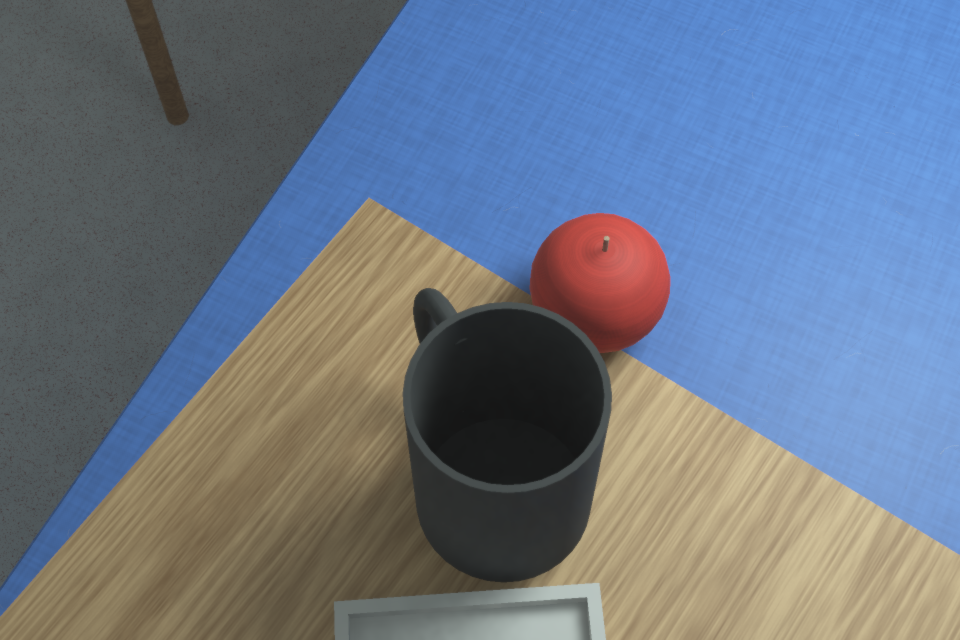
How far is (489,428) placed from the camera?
633 millimetres

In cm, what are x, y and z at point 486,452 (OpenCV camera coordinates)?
(0.3, 6.2, 62.8)

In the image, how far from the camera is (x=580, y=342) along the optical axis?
1.750 ft

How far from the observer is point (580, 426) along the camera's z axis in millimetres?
591

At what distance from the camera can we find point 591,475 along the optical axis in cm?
53.6

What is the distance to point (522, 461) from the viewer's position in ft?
2.052

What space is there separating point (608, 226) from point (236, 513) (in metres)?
0.218

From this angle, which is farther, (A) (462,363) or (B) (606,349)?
(B) (606,349)

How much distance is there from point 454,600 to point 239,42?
4.270 ft

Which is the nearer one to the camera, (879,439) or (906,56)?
(879,439)

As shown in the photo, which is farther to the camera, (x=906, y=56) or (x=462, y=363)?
(x=906, y=56)

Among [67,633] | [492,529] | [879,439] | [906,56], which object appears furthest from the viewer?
[906,56]

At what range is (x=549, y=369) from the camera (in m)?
0.576

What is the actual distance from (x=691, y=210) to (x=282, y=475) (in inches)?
9.87

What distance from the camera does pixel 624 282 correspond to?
23.94 inches

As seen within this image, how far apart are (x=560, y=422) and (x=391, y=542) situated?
0.312 feet

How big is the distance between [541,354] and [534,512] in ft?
0.244

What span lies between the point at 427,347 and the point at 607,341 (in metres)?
0.120

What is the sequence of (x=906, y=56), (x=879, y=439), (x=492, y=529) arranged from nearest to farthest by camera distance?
(x=492, y=529)
(x=879, y=439)
(x=906, y=56)

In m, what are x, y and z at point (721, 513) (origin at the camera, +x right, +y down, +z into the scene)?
(0.112, 0.090, 0.617)

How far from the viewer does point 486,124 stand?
72.1 centimetres

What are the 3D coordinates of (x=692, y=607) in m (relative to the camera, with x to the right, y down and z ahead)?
(0.095, 0.129, 0.597)

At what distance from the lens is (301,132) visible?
1687 mm
